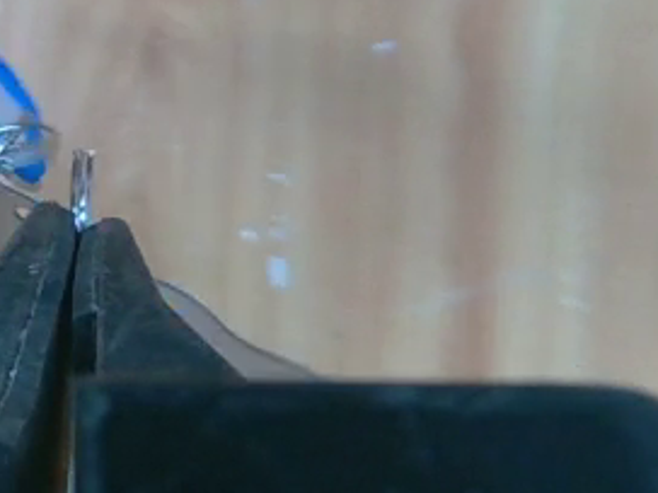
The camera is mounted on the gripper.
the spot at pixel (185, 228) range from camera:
29 centimetres
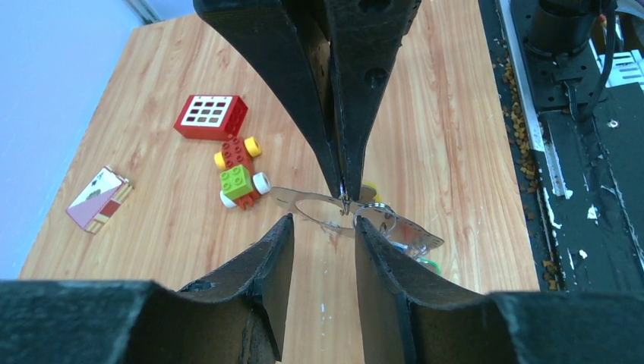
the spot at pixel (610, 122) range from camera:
35 centimetres
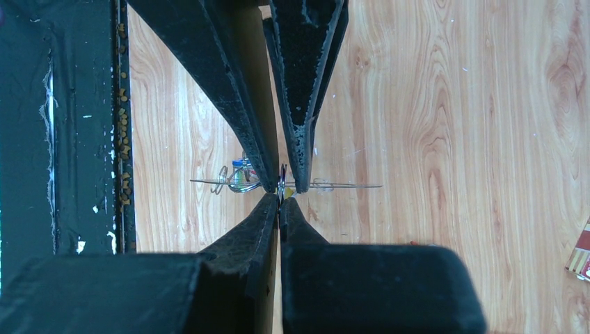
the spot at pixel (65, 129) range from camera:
33 centimetres
